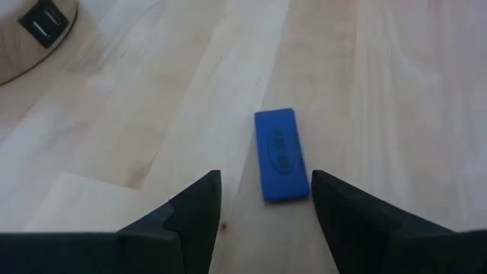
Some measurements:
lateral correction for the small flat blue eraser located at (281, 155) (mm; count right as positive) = +6
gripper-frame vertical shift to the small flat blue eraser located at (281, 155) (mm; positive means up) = +9
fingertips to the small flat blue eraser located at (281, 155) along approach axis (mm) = 8
